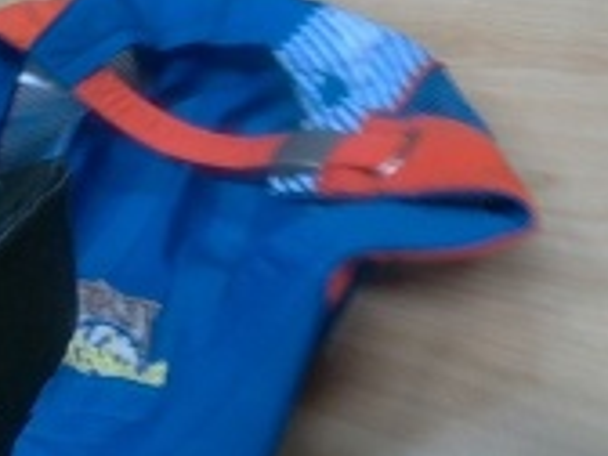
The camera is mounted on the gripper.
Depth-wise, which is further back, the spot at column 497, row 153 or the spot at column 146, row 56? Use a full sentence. Ranking the spot at column 497, row 153 and the spot at column 146, row 56 by depth, the farther comes out as the spot at column 146, row 56.
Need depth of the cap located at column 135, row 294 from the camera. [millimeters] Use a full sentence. The distance between the camera and the cap located at column 135, row 294 comes out to 229 millimetres.
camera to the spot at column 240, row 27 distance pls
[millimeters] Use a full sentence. The range from the camera to the spot at column 240, row 27 is 269 millimetres.
